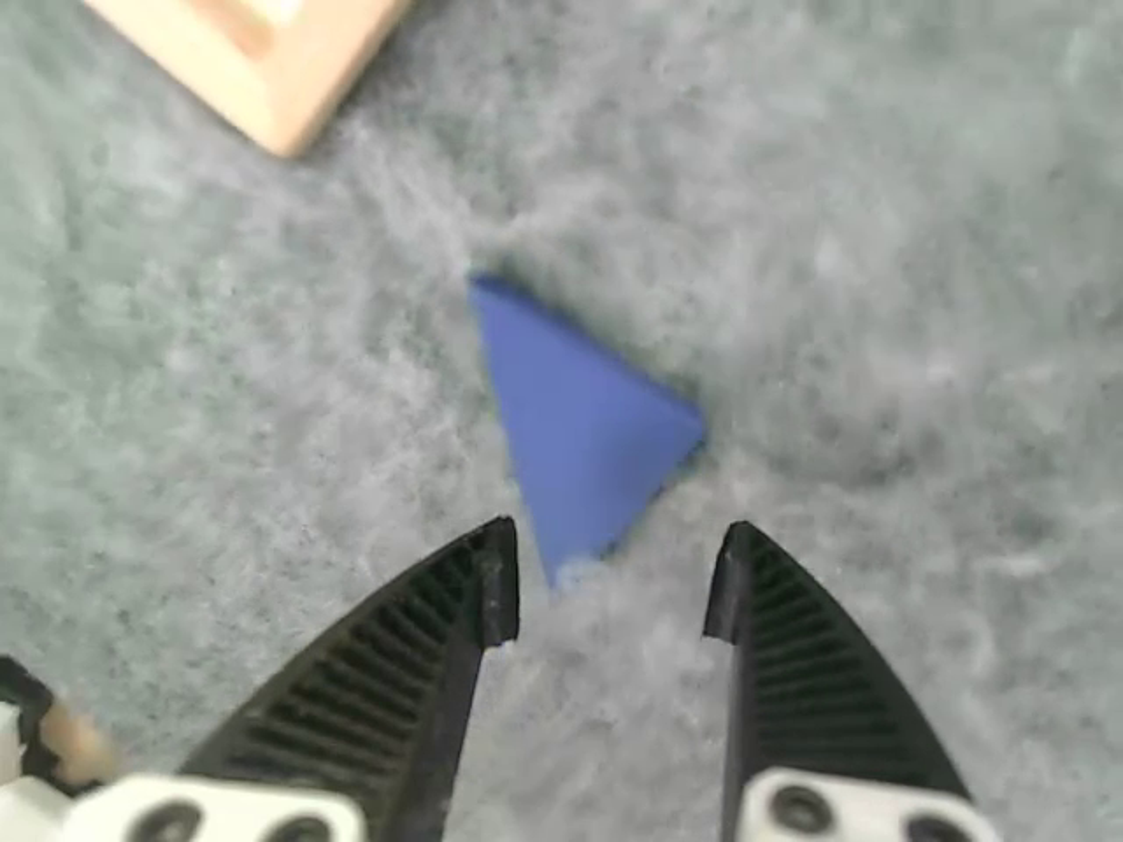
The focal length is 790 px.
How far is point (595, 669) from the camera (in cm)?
17.3
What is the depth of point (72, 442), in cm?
15.4
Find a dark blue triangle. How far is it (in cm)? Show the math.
Position in the image: (578, 432)
Endpoints: (506, 433), (665, 384)
Apparent size = √((665 - 506)² + (433 - 384)²) = 166 px
Actual size ≈ 3.0 cm
Distance from the camera = focal length · actual size / apparent size = 790 · 3.0 / 166 = 14.3 cm
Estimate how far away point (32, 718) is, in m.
0.194
